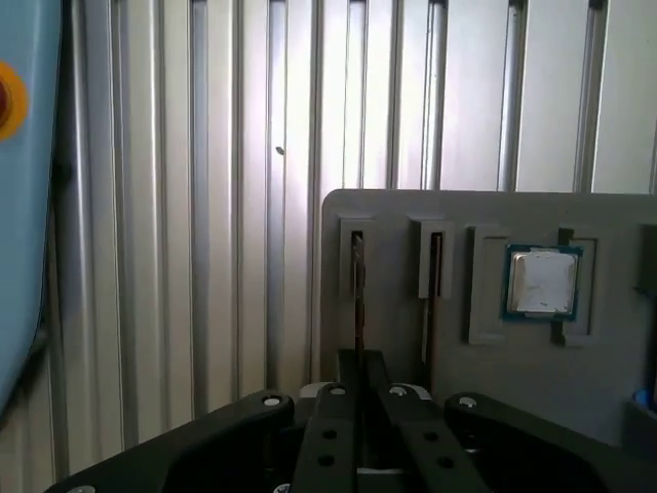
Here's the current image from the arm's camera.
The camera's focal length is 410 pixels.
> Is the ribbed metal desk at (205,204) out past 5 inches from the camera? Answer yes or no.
Yes.
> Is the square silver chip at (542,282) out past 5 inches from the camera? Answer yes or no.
Yes.
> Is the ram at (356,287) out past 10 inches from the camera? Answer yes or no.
No.
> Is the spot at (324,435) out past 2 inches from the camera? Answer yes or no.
Yes.
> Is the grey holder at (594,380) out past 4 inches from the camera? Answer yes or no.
Yes.
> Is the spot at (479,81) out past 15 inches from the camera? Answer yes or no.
No.
